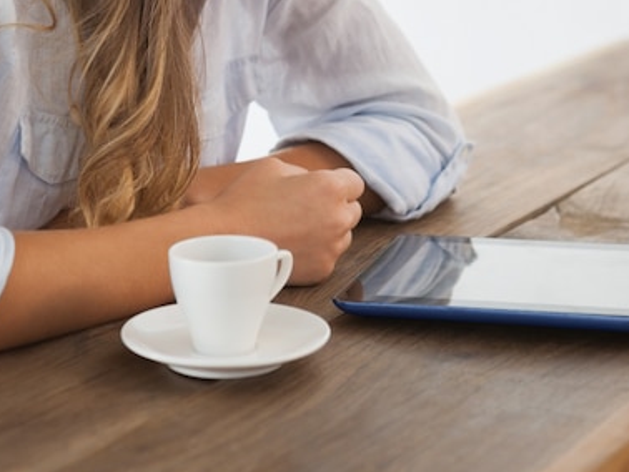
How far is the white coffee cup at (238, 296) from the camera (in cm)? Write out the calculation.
Edges: (169, 271), (291, 271)
Real size ≈ 7.0 cm
Size in pixels = 291 − 169 = 122 px
Focal length ≈ 2440 px
Distance = focal length × real size / size in pixels = 2440 × 7.0 / 122 = 140.0 cm
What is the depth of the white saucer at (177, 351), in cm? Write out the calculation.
Edges: (120, 339), (330, 337)
Real size ≈ 12.3 cm
Size in pixels = √((330 − 120)² + (339 − 337)²) = 210 px
Distance = focal length × real size / size in pixels = 2440 × 12.3 / 210 = 142.9 cm
